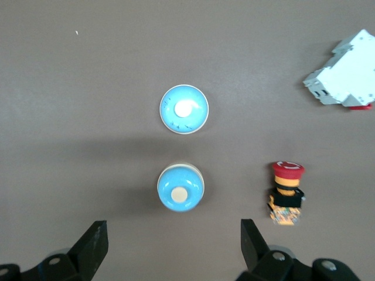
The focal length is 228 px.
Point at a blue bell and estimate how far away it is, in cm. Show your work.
Location: (180, 188)
Endpoints: (181, 163), (181, 211)
Size in the image = 211 - 163 = 48 px
Physical size ≈ 6.2 cm
Distance = focal length · physical size / size in the image = 228 · 6.2 / 48 = 29.5 cm
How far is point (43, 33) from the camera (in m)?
0.294
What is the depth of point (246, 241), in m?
0.133
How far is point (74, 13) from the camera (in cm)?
29.0
